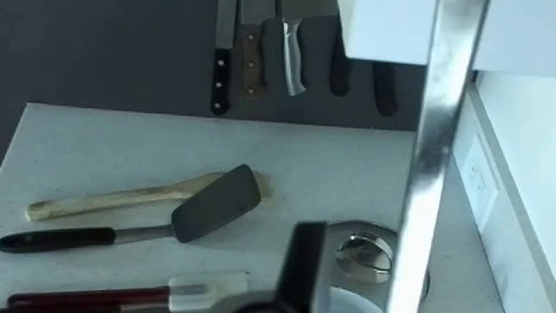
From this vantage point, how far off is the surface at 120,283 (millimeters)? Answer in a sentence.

The surface at 120,283 lies at roughly 839 mm from the camera.

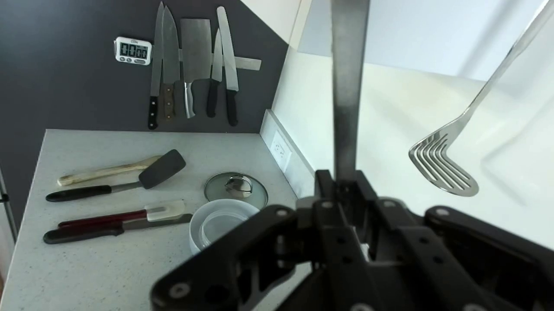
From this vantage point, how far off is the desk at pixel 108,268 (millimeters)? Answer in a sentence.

The desk at pixel 108,268 lies at roughly 605 mm from the camera.

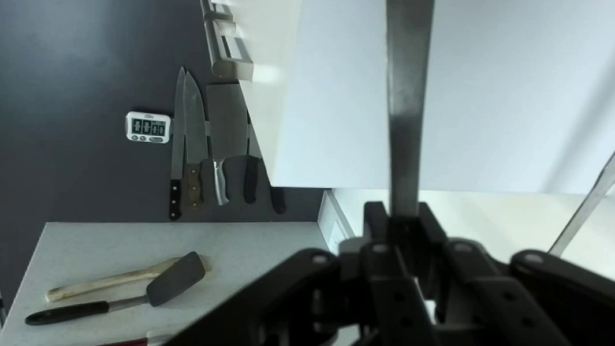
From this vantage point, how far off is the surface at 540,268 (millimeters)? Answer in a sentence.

The surface at 540,268 lies at roughly 113 mm from the camera.

